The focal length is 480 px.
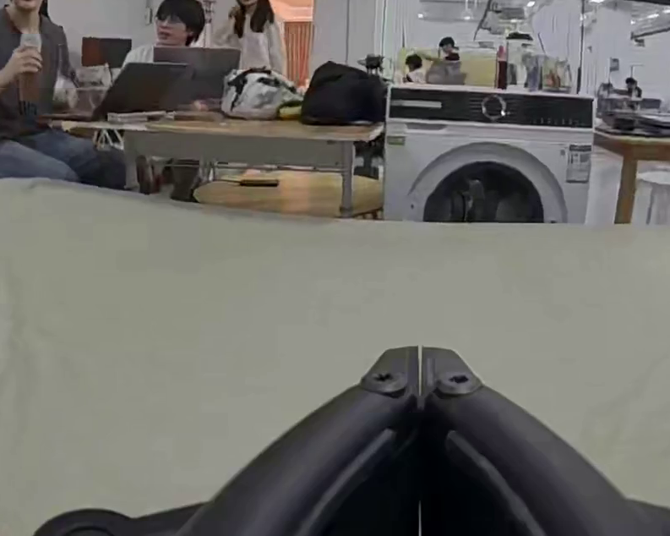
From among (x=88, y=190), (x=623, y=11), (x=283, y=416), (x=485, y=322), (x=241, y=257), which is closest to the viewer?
(x=283, y=416)

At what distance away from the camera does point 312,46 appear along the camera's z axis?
573.7cm

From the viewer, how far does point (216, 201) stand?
1638 mm

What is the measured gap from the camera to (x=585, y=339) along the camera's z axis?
513 mm

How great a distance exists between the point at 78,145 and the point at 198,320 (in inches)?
47.25

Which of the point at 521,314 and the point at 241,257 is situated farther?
the point at 241,257

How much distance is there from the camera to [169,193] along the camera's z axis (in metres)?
1.86

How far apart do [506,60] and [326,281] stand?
100.1 centimetres

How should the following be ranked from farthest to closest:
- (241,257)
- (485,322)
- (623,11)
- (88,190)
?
(623,11)
(88,190)
(241,257)
(485,322)

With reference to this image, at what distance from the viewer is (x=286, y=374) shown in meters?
0.47

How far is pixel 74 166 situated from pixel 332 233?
102.0 cm

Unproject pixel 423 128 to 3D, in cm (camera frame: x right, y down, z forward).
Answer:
(23.4, -36.6, 122.1)

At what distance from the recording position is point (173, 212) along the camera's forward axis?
40.61 inches

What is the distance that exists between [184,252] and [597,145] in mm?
1082

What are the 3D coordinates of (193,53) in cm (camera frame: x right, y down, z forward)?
(-48.8, -67.3, 144.0)

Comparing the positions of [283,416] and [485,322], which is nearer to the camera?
[283,416]

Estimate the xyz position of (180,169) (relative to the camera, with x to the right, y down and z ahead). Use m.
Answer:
(-0.616, -0.360, 1.823)

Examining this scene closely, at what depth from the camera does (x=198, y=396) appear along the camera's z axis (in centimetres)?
43.1

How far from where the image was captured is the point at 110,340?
50.7 centimetres

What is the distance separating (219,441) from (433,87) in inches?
42.36

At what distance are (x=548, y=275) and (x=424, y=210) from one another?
25.67 inches

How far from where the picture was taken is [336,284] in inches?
27.36

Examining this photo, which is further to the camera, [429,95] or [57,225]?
[429,95]
